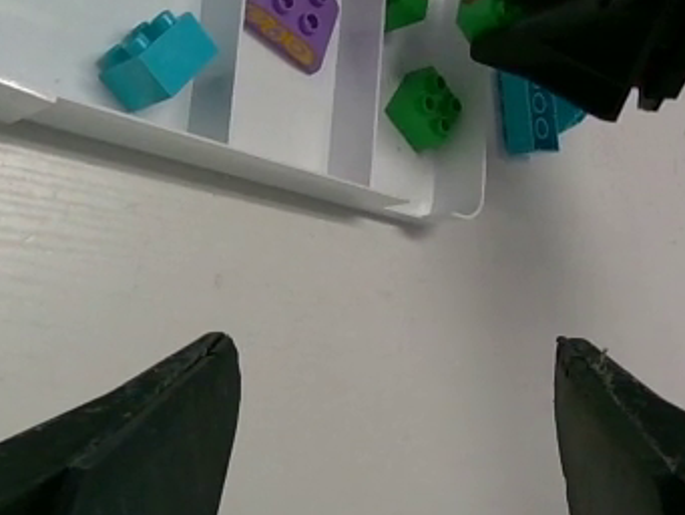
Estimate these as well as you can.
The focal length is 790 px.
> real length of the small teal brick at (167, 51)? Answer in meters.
Lengthwise, the small teal brick at (167, 51) comes in at around 0.044 m.
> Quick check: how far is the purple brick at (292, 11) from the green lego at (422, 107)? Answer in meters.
The distance separating the purple brick at (292, 11) and the green lego at (422, 107) is roughly 0.094 m.
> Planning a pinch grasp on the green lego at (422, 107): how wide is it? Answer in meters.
For the green lego at (422, 107), the width is 0.038 m.
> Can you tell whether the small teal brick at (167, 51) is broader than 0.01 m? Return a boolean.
True
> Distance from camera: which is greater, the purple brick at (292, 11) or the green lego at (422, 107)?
In terms of distance to the camera, between the purple brick at (292, 11) and the green lego at (422, 107) the larger belongs to the green lego.
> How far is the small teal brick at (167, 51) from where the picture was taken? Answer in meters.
The estimated depth of the small teal brick at (167, 51) from the camera is 0.296 m.
